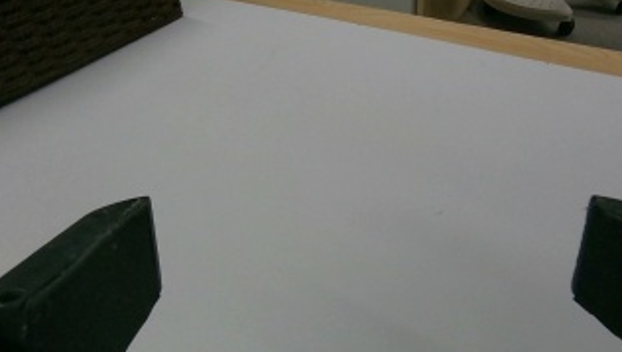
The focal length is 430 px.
Give the depth of point x=530, y=339 relative to the camera.
1) 101 mm 2) 198 mm
=> 2
Is point x=345, y=331 in front of point x=123, y=26, as seen from the camera?
1) No 2) Yes
=> 2
So how far away from us is point x=325, y=313 in this picture?
1) 442 mm 2) 220 mm 3) 889 mm 4) 109 mm
=> 2
